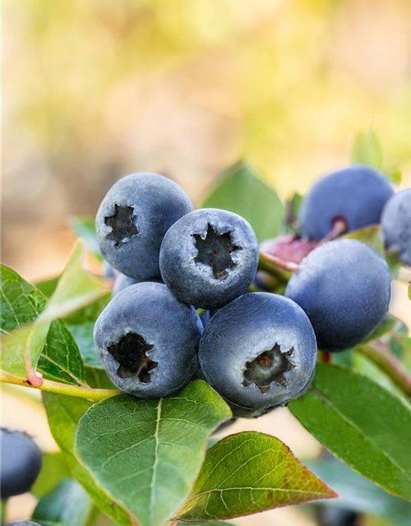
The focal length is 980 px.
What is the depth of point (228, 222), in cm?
13.5
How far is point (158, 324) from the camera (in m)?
0.13
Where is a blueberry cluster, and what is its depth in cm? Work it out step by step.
Position in the image: (215, 279)
Opposite edges: (97, 320), (410, 254)
Span in the image = sqrt((410 - 97)**2 + (320 - 254)**2) = 320 px
Actual span ~ 4.5 cm
Depth = focal length * actual span / span in the image = 980 * 4.5 / 320 = 13.8 cm
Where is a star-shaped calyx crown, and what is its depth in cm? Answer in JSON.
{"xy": [215, 251], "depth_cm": 13.6}
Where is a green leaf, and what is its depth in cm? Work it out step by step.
Position in the image: (250, 479)
Opposite edges: (194, 487), (309, 471)
Span in the image = sqrt((309 - 194)**2 + (487 - 471)**2) = 116 px
Actual span ~ 1.6 cm
Depth = focal length * actual span / span in the image = 980 * 1.6 / 116 = 13.5 cm
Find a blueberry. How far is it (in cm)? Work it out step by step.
Position in the image: (258, 352)
Opposite edges: (235, 414), (286, 297)
Span in the image = sqrt((286 - 235)**2 + (414 - 297)**2) = 128 px
Actual span ~ 1.7 cm
Depth = focal length * actual span / span in the image = 980 * 1.7 / 128 = 13.0 cm
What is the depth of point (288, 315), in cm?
13.3
